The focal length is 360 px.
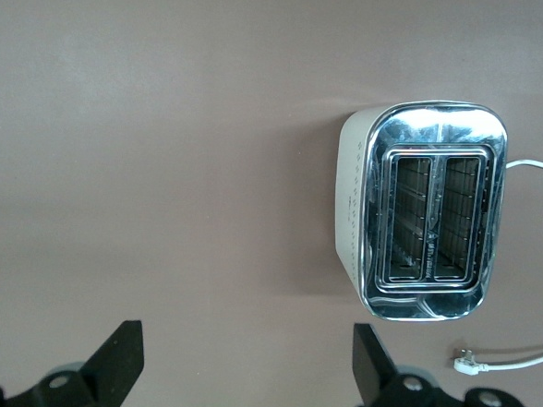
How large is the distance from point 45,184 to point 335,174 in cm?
45.1

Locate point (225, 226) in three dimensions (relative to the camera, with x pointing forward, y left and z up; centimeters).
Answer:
(57.1, 7.3, -3.7)

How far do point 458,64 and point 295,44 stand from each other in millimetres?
245

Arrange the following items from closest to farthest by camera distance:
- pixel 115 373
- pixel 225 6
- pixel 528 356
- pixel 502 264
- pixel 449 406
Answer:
pixel 449 406 → pixel 115 373 → pixel 225 6 → pixel 502 264 → pixel 528 356

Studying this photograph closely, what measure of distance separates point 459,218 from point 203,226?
36.4cm

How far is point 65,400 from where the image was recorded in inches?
3.86

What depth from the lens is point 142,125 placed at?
0.536 m

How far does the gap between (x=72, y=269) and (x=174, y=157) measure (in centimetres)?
25.4

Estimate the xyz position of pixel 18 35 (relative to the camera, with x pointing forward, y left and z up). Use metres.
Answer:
(0.508, 0.361, 0.240)

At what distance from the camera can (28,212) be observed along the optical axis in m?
0.562

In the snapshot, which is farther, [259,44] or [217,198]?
[217,198]

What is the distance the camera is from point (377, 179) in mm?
379

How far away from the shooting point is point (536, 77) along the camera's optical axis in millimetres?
527

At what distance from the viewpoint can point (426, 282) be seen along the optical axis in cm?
40.5

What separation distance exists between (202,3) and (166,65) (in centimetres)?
10.0

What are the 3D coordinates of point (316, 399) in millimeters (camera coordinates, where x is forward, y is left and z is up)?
(644, -81, -355)

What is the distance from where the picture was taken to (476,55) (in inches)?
20.47

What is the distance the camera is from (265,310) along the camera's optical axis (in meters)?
0.605

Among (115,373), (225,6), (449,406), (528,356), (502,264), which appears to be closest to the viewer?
(449,406)

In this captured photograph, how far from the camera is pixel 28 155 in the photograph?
1.782ft

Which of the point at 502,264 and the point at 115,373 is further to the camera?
the point at 502,264

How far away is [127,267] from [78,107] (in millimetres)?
259
